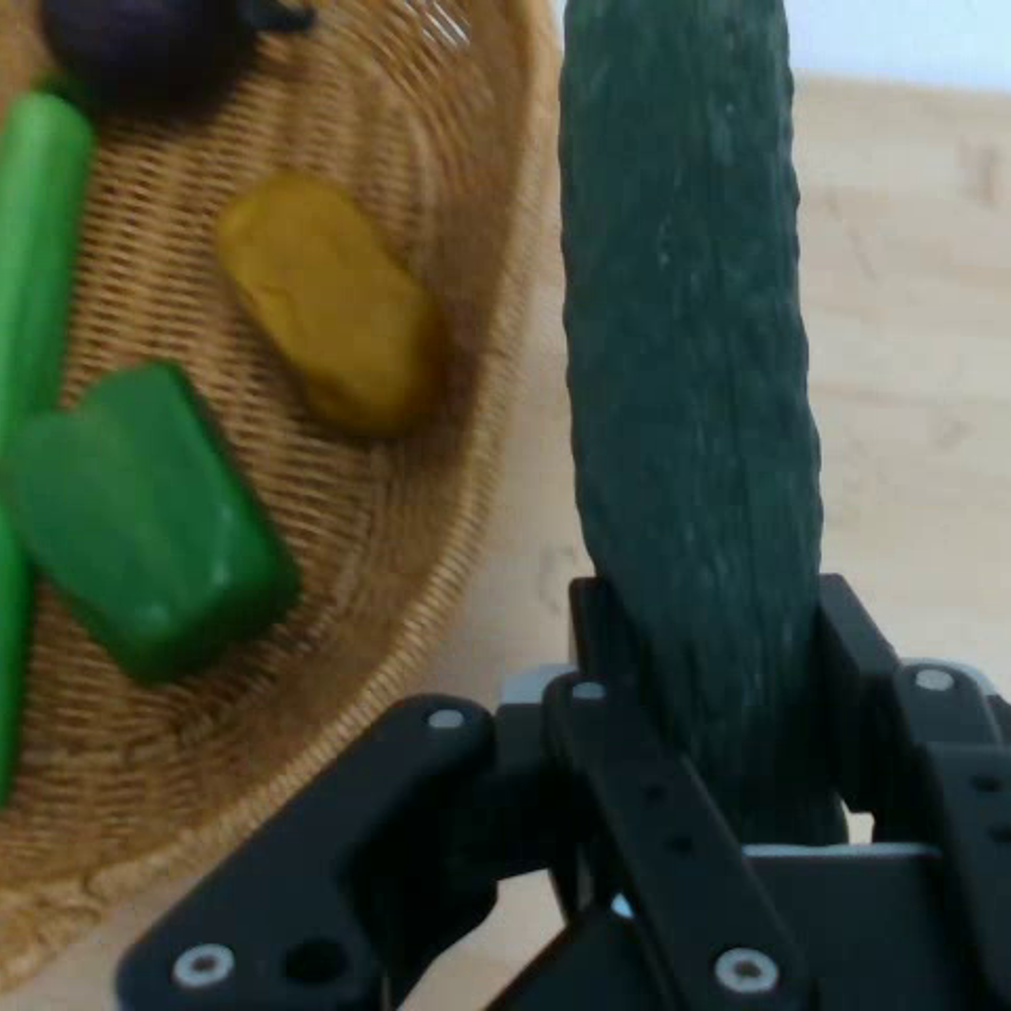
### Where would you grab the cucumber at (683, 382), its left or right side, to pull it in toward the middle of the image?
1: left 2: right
1

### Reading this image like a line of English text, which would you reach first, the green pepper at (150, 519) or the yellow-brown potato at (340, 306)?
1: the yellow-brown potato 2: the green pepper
2

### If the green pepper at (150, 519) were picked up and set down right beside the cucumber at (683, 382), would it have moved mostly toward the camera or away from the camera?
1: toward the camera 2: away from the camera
1

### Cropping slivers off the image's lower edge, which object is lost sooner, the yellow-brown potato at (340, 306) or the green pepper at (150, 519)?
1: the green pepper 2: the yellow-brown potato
1

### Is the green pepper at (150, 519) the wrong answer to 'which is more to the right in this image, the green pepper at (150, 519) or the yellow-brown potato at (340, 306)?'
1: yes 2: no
1

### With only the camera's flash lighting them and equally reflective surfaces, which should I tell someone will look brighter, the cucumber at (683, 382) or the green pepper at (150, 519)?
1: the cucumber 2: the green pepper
1

